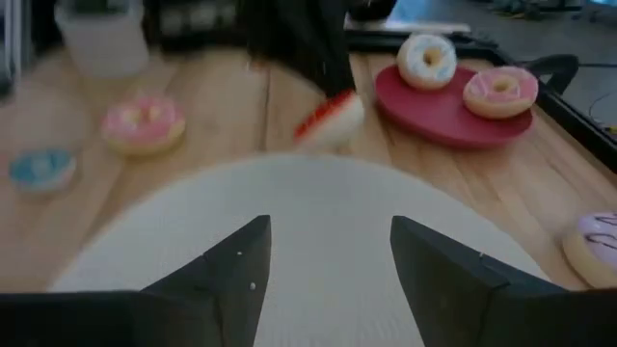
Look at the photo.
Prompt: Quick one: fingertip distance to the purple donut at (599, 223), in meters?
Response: roughly 0.266 m

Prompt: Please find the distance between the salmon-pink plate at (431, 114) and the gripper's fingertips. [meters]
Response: roughly 0.344 m

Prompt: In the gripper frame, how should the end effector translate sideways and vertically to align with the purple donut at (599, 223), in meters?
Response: right: 0.224 m, then down: 0.067 m

